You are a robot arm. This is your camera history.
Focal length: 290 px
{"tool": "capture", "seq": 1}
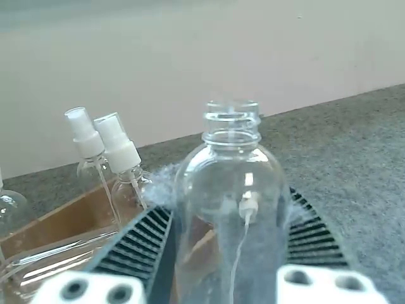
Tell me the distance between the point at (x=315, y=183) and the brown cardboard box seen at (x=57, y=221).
28.2 centimetres
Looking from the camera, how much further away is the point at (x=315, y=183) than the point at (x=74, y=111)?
9.3 centimetres
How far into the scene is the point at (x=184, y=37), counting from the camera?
42.1 centimetres
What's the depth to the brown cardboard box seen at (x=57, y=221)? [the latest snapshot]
28.9 centimetres
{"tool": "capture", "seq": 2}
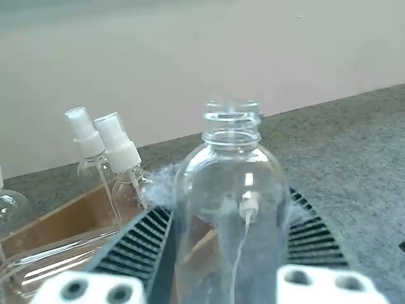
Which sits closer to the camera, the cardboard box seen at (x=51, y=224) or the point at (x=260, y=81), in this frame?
The cardboard box seen at (x=51, y=224)
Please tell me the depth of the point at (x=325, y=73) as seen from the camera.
50.3 centimetres
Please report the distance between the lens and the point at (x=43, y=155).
44.1 centimetres
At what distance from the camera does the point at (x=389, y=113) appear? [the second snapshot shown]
45.6 centimetres
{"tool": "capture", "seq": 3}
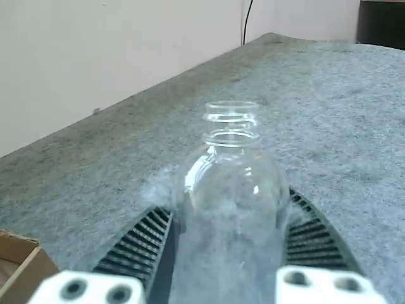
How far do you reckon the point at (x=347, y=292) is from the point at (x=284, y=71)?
49.3 centimetres
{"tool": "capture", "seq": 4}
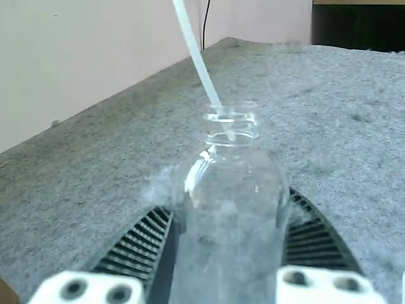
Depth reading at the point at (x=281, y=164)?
31.7 centimetres
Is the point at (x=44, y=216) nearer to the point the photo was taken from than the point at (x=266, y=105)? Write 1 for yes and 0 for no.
1
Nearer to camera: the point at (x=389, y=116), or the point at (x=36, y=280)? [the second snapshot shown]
The point at (x=36, y=280)
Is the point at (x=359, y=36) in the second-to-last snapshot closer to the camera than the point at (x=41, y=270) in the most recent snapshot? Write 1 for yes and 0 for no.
0
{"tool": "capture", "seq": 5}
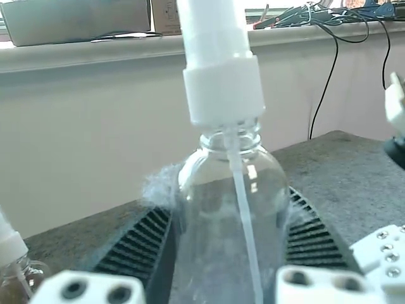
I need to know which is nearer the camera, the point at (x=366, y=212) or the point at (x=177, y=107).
The point at (x=366, y=212)
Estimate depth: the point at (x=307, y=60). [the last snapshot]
67.1 centimetres
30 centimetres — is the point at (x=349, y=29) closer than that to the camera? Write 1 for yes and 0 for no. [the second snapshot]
0
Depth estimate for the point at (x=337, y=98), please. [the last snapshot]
75.2 centimetres
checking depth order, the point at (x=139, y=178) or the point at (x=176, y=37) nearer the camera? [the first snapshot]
The point at (x=139, y=178)
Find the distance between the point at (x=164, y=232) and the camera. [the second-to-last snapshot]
10.5 centimetres
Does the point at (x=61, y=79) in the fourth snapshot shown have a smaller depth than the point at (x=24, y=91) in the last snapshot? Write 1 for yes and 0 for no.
0
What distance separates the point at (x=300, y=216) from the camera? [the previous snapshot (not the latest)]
10.2 centimetres
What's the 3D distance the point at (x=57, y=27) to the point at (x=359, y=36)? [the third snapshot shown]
118.2 centimetres
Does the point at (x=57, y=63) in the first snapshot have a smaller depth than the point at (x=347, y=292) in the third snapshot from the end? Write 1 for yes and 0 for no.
0
